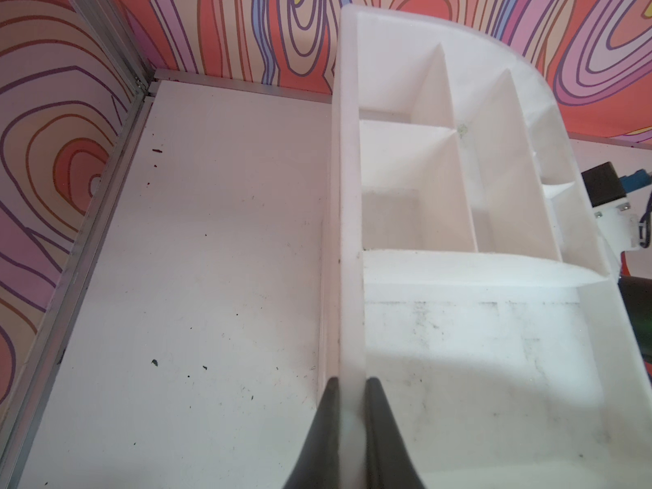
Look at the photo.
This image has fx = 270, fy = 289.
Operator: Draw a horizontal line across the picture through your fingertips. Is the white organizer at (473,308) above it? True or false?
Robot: true
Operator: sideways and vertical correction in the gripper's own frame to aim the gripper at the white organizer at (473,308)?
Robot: 7.4 centimeters to the right / 2.2 centimeters down
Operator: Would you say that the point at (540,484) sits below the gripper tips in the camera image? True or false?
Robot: true
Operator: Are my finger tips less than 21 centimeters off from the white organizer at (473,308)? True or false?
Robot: true
